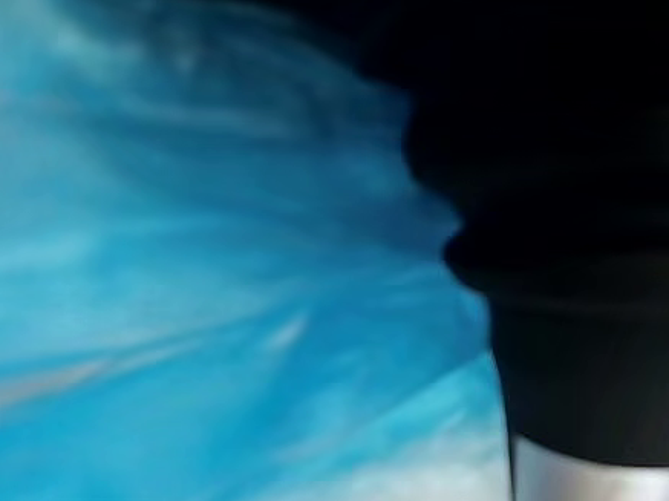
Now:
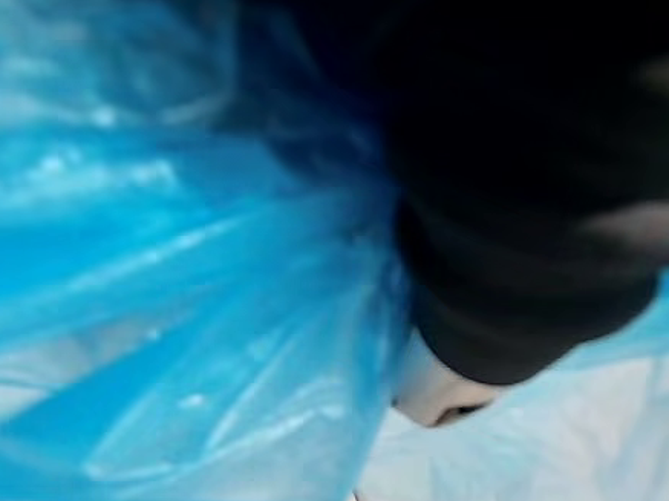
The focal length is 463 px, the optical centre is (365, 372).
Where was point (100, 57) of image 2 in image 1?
out of view
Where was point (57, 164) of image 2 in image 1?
out of view
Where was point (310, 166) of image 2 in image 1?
moved
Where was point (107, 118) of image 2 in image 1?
out of view
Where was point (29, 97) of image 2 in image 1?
out of view
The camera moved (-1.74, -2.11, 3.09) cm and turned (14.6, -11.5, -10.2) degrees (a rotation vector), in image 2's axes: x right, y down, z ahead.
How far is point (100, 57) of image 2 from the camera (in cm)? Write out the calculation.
Same point in image 1: out of view, so can't triangulate
Depth ≈ 7.6 cm
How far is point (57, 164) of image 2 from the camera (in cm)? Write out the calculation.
Same point in image 1: out of view, so can't triangulate
Depth ≈ 8.3 cm
